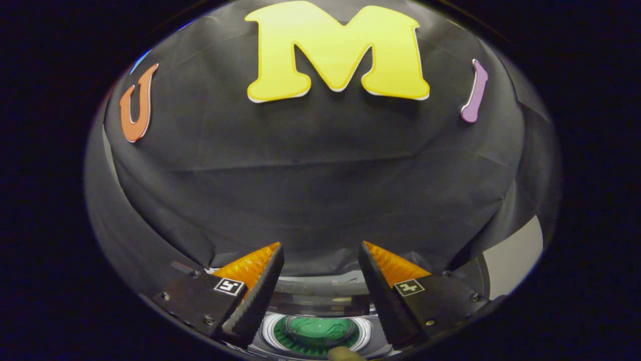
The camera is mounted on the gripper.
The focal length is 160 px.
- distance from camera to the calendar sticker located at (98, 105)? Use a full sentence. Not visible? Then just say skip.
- skip
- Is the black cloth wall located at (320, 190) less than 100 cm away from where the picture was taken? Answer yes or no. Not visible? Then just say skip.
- yes
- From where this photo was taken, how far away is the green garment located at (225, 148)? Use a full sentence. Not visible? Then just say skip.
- skip
